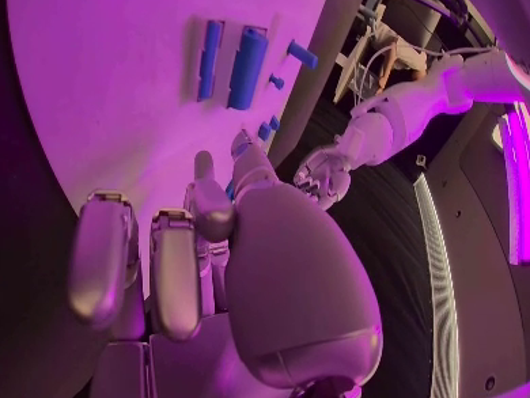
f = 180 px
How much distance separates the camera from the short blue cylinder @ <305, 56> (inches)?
Depth: 8.3 in.

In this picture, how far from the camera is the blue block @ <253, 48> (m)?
I'd say 0.131 m.

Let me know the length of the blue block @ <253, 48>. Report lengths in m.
Roughly 0.060 m.

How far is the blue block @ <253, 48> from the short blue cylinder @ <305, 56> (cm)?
Roughly 12.5 cm in a straight line.

